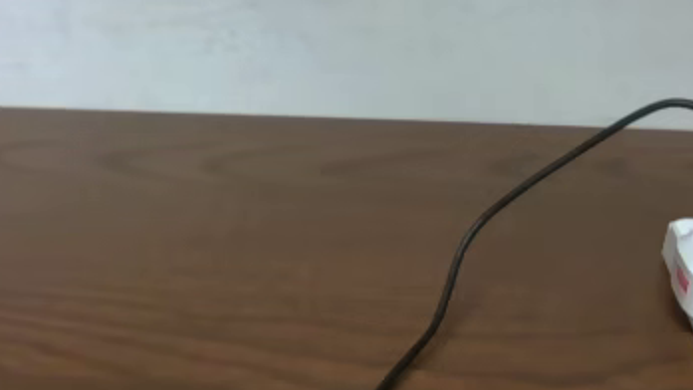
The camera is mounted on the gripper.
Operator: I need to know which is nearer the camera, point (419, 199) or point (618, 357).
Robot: Point (618, 357) is in front.
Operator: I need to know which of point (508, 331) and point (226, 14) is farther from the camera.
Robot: It's point (226, 14).
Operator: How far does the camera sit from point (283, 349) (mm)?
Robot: It's 355 millimeters away.
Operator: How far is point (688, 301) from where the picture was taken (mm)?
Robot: 313 millimeters.
